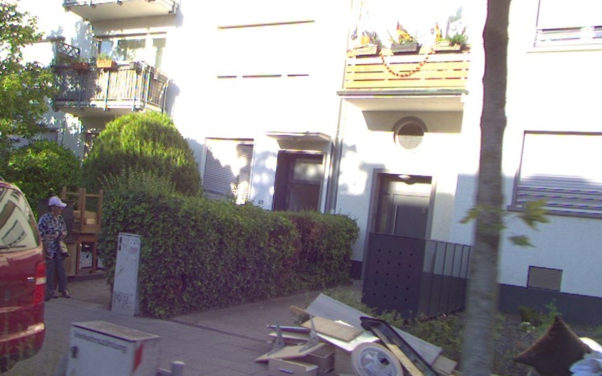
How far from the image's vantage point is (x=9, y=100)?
46.8 feet

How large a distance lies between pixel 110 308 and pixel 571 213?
27.2 feet

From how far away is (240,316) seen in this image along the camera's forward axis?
8.76 m

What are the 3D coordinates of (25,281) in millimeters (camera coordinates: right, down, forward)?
(-1972, 642, 4068)

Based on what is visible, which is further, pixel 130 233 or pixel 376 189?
pixel 376 189

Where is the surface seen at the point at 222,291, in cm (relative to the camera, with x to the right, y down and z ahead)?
(-120, 151, 889)

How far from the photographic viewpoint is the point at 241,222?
8.96 meters

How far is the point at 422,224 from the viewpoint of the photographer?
561 inches

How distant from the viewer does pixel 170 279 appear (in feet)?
25.8

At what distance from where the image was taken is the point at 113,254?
8.07 meters

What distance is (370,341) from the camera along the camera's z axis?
6.14m

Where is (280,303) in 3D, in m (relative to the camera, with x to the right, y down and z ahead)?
(-0.36, 1.95, 10.35)

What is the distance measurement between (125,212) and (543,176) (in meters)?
7.93

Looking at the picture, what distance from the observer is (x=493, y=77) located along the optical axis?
7.24 ft

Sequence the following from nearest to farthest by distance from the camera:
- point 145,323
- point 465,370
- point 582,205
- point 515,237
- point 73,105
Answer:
point 515,237 → point 465,370 → point 145,323 → point 582,205 → point 73,105

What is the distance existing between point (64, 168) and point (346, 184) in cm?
791

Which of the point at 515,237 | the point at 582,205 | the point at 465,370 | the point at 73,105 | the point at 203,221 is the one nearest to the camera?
the point at 515,237

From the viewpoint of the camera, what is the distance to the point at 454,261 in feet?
39.8

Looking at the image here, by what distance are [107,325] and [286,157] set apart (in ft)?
30.1

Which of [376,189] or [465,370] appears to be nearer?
[465,370]

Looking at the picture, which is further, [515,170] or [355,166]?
[355,166]

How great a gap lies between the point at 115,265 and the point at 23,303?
13.5 feet

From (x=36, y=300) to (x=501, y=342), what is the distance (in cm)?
340
